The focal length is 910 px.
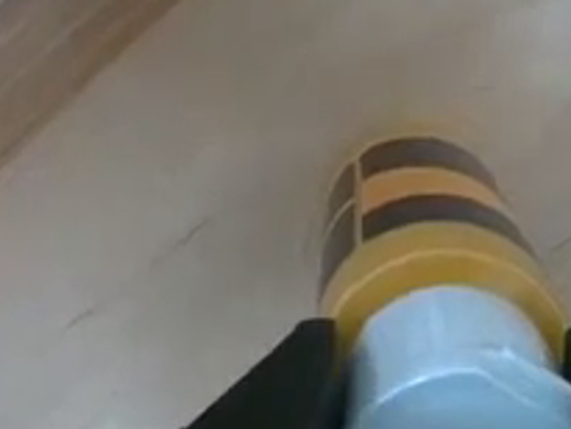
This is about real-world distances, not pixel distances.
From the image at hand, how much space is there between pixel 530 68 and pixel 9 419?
0.14 meters

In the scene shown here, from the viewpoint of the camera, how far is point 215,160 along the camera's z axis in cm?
18.5

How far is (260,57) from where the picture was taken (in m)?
0.18

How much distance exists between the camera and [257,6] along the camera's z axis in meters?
0.18

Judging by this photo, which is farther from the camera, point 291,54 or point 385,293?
point 291,54

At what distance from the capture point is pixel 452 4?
173 millimetres

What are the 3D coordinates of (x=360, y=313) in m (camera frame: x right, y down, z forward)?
(0.009, 0.012, 0.108)

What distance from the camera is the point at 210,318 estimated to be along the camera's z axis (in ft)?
0.64

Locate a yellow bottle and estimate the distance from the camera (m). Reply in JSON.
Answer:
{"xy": [438, 240], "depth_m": 0.113}

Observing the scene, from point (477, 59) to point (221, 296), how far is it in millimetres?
72

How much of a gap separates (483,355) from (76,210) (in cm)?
12.1

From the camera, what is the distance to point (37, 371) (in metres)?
0.20

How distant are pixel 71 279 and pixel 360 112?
0.230 ft

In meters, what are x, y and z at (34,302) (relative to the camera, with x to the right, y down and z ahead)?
(-0.052, 0.018, 0.196)

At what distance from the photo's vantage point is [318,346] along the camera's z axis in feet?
0.33

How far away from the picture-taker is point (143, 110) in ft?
0.60

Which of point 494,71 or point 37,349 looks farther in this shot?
point 37,349
